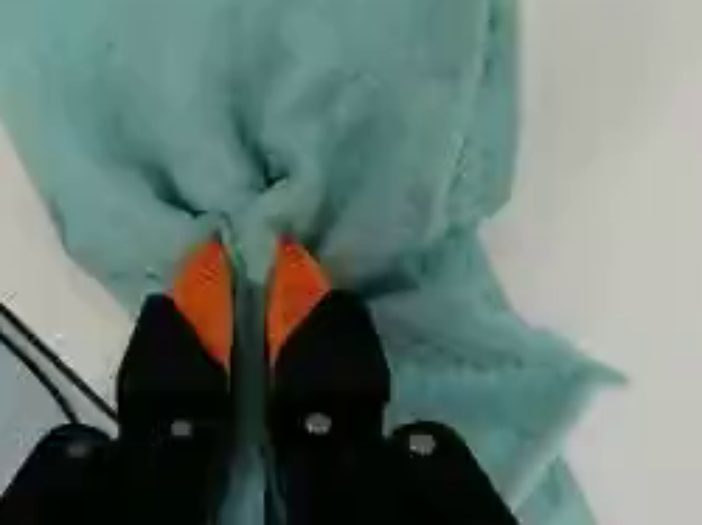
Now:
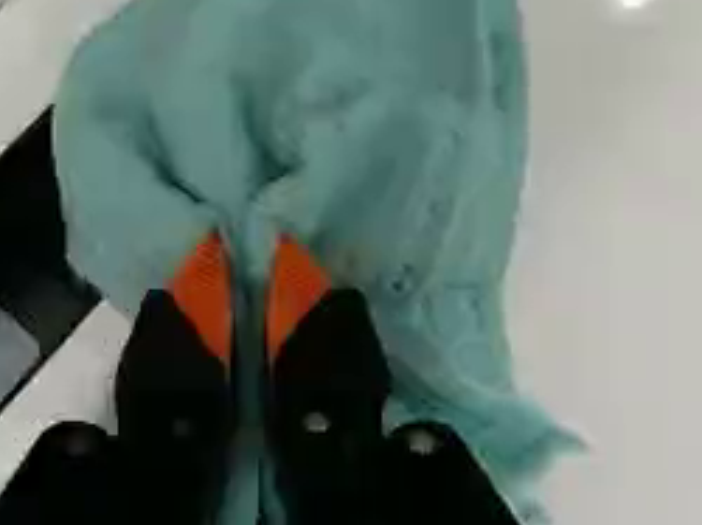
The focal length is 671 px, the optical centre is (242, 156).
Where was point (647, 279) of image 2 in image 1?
out of view
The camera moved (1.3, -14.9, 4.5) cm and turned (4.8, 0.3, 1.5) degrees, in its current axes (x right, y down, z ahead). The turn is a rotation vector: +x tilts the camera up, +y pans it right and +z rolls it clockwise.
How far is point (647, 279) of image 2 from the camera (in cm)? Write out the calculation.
Same point in image 1: out of view, so can't triangulate
Depth ≈ 21.3 cm
